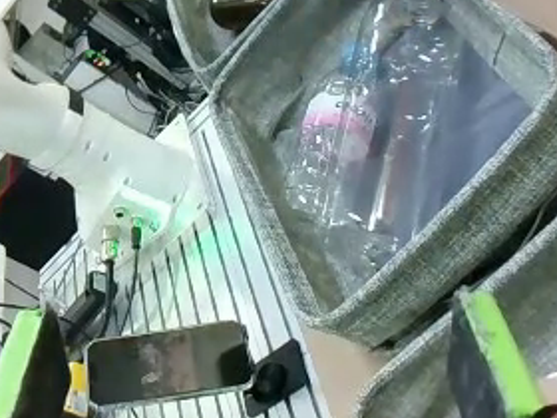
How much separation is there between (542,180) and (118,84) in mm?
2320

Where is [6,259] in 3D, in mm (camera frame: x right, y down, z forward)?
(-448, 91, 1140)

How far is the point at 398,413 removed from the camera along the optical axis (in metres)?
0.394

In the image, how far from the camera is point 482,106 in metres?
0.516

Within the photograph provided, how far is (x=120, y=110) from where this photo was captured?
2563mm

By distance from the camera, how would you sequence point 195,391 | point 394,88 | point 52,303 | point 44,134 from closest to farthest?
point 394,88 < point 195,391 < point 44,134 < point 52,303

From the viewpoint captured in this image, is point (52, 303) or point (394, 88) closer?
point (394, 88)

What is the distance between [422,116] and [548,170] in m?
0.177

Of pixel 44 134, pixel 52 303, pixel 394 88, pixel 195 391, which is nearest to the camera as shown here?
pixel 394 88

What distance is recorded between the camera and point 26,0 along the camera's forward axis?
2.270 metres

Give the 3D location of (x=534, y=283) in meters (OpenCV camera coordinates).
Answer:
(0.138, 0.042, 0.374)

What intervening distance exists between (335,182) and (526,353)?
9.34 inches

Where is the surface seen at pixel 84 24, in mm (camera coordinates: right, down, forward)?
(-663, -623, 2348)

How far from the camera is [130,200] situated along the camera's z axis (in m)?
0.971

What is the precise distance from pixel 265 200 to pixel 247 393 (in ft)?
0.998

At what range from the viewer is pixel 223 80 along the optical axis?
0.619 meters

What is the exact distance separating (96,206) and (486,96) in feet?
2.035

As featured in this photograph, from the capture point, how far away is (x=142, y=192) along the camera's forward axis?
979mm

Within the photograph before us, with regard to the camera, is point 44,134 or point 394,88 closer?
point 394,88

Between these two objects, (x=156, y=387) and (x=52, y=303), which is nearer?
(x=156, y=387)

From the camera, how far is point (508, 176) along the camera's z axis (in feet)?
1.261

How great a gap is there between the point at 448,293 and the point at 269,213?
150 mm

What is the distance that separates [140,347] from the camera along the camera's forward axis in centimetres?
70.4
